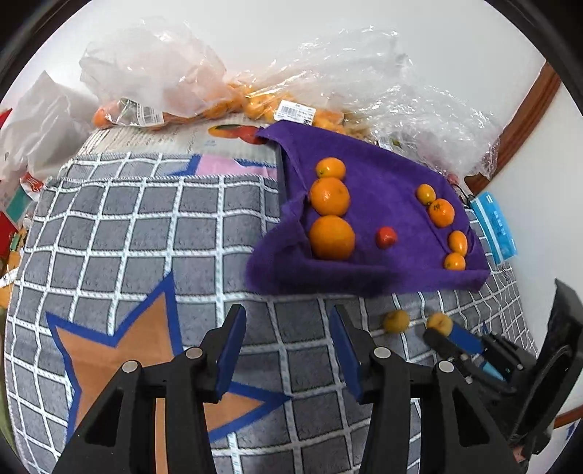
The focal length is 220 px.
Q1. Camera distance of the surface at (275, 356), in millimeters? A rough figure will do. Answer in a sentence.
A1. The camera is 146 mm from the surface at (275, 356).

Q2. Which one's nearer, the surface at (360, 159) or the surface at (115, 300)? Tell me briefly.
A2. Going with the surface at (115, 300).

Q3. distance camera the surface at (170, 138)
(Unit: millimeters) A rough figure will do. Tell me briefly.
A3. Close to 230 mm.

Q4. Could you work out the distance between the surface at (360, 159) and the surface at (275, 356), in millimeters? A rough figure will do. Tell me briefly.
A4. About 278 mm, straight-line.

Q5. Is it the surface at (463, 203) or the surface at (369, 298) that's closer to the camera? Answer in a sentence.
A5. The surface at (369, 298) is in front.

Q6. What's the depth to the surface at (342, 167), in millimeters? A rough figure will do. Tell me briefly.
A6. About 240 mm.

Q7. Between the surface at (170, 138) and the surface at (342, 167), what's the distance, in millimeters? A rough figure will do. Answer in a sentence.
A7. It's about 217 mm.

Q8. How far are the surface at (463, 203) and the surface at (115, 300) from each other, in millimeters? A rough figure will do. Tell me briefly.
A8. Roughly 588 mm in a straight line.

